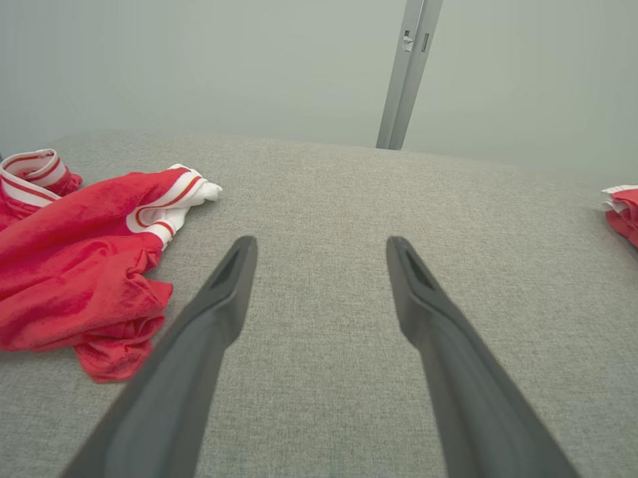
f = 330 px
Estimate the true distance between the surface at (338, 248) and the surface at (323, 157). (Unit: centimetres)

About 17.9 cm

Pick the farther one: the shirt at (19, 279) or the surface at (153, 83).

The surface at (153, 83)

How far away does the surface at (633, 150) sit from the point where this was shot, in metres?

About 0.771 m

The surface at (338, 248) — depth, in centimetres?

About 26.8 cm

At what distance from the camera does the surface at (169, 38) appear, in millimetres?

About 588 mm

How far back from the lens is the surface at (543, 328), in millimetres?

About 230 mm

